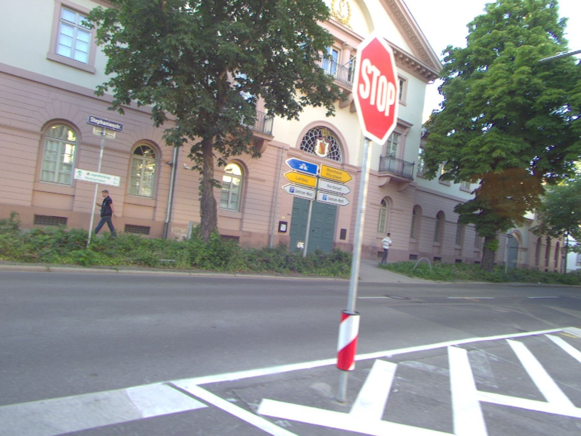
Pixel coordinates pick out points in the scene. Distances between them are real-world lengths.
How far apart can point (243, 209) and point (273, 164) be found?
2774 millimetres

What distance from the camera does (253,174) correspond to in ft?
59.1

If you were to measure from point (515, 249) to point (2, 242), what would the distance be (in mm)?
42251

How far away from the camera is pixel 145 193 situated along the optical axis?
16.3 meters

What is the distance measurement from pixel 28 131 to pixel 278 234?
11.3 meters

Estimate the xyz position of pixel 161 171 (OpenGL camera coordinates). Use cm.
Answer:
(-574, 197, -1619)

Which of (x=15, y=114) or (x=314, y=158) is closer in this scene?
(x=15, y=114)

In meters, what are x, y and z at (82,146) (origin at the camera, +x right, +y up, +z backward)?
(-8.13, 2.67, -14.41)

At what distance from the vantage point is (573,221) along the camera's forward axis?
2747 cm

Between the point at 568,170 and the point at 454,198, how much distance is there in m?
8.63

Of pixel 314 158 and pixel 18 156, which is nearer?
pixel 18 156

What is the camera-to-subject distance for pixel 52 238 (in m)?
9.43

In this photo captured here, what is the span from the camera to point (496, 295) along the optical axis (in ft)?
45.7

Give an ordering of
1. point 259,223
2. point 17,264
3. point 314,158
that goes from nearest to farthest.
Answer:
point 17,264 < point 259,223 < point 314,158

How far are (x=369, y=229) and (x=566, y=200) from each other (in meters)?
18.8

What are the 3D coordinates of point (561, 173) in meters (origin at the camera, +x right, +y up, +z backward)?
(16.41, 2.57, -21.21)

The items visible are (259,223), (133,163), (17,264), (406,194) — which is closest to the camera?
(17,264)

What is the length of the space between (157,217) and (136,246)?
491 cm

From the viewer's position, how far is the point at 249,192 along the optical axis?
17924mm

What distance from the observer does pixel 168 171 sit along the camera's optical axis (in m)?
16.3

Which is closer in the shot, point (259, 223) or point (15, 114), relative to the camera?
point (15, 114)

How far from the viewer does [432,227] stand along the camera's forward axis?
27450 millimetres

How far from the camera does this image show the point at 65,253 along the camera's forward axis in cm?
939
